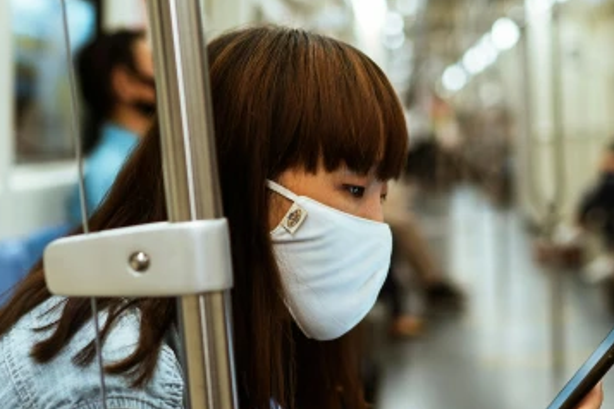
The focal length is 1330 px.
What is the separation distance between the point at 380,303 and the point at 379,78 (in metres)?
6.16

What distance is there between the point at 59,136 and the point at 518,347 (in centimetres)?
300

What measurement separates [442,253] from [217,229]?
39.6ft

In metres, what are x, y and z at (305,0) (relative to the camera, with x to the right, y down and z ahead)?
(-0.02, -2.11, 13.93)

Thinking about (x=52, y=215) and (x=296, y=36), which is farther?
(x=52, y=215)

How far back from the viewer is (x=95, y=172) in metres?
3.80

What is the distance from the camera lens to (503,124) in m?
21.3

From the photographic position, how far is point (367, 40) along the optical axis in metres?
9.37

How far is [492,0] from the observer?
45.9ft

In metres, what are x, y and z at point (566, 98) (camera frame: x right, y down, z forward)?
(2.78, -1.13, 14.36)

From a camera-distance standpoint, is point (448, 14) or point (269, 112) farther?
point (448, 14)

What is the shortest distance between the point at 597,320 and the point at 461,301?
1.06 metres

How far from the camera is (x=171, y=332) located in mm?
1095

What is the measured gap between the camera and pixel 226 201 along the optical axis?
43.9 inches

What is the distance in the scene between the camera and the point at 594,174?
13.8 meters

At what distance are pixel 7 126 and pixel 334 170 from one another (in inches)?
114

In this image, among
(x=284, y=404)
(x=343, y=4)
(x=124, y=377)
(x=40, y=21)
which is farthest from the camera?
(x=343, y=4)

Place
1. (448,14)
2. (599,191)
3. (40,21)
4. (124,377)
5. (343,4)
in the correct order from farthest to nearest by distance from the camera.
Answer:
1. (448,14)
2. (599,191)
3. (343,4)
4. (40,21)
5. (124,377)

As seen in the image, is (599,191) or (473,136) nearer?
(599,191)

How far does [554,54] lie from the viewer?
6.91m

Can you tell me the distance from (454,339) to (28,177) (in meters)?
3.67

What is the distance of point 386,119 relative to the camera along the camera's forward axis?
1174 mm

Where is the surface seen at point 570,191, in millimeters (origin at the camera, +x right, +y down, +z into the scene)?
(2805, -135, 14277)
